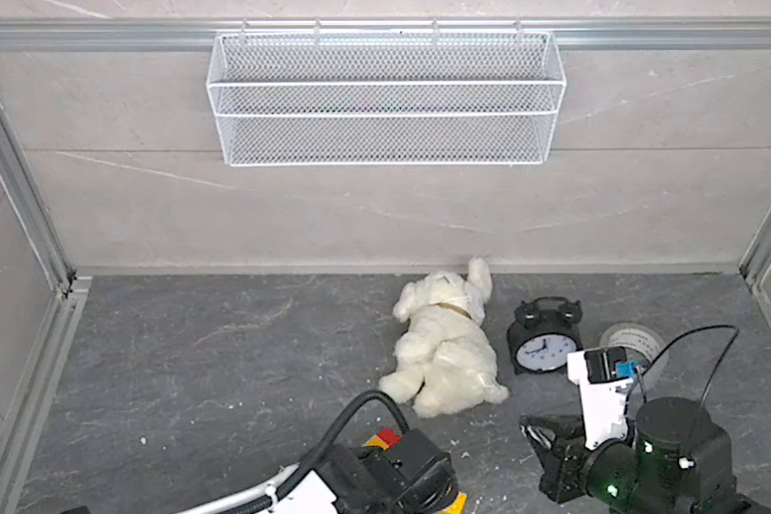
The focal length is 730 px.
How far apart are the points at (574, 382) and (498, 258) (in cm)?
59.6
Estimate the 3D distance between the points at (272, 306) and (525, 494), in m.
0.498
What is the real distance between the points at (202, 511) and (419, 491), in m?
0.227
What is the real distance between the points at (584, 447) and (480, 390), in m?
0.332
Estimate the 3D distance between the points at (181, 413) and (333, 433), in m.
0.493
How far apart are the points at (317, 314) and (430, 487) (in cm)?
55.3
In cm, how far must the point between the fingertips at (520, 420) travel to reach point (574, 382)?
9.8
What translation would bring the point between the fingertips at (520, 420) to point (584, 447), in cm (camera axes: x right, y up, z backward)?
4.1, -1.4, 9.5
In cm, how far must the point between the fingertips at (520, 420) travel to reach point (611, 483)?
13.9
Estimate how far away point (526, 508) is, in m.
0.959
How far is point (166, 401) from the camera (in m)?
1.073
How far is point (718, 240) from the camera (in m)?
1.233
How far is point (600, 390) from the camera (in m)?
0.670
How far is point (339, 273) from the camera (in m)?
1.236
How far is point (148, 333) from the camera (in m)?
1.152
